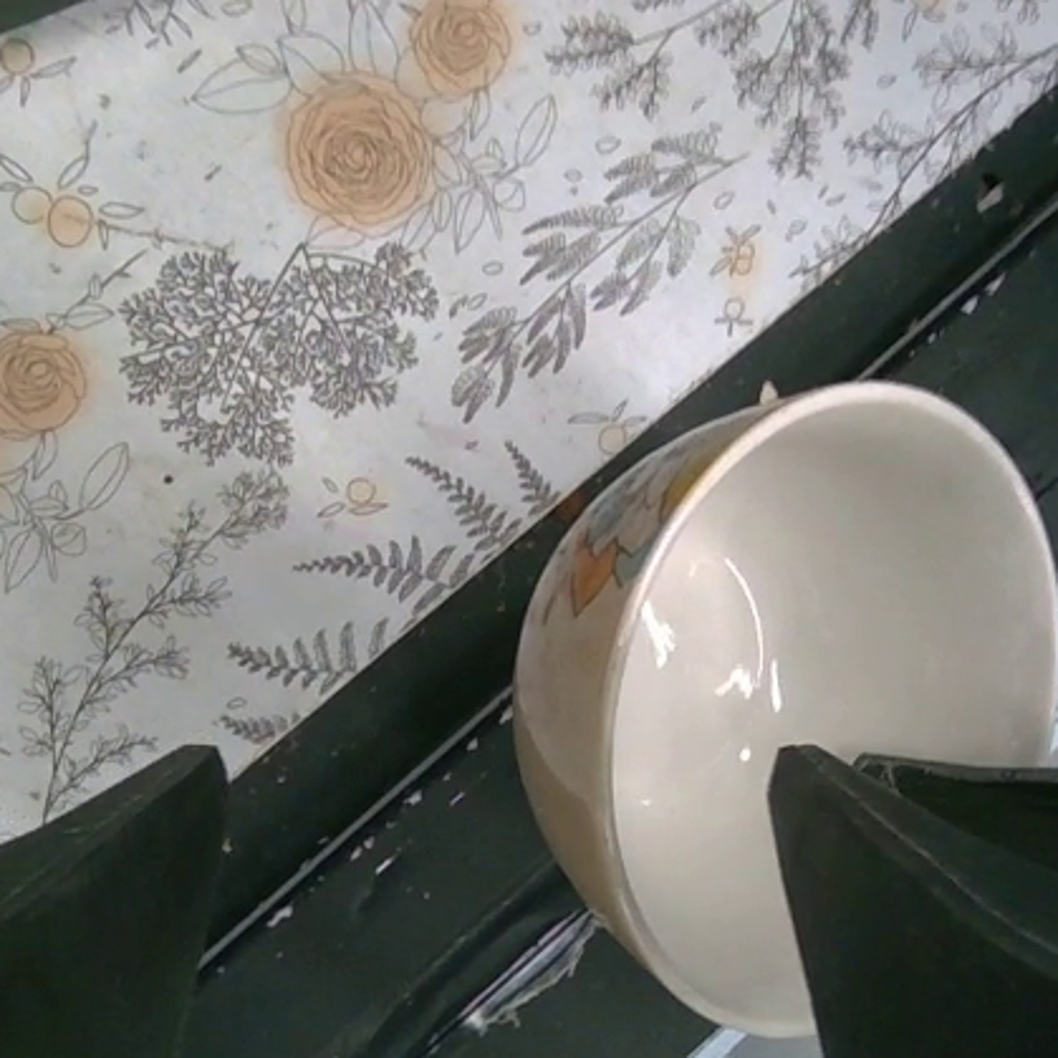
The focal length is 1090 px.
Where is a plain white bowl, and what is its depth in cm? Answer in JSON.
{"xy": [801, 582], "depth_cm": 23.0}
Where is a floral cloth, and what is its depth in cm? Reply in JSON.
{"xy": [13, 405], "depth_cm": 28.3}
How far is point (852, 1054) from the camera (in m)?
0.114
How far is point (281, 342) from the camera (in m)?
0.293
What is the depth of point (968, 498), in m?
0.206
